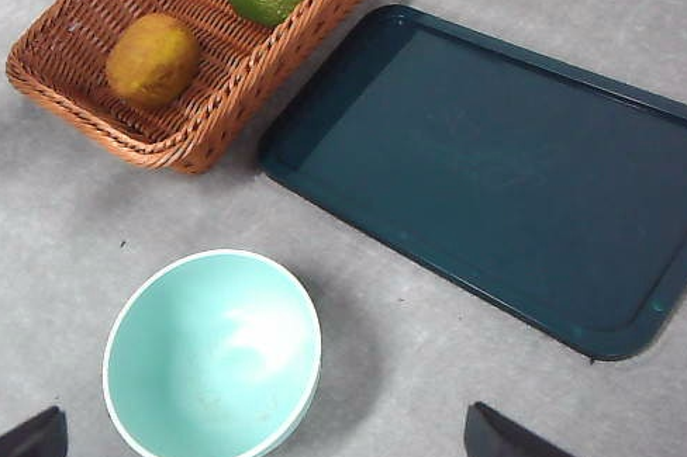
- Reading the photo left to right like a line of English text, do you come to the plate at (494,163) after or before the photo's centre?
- After.
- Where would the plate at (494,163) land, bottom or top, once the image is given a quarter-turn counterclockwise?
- Top.
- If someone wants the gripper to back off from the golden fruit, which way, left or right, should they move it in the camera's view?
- Right.
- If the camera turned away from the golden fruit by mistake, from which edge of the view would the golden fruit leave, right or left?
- Left.
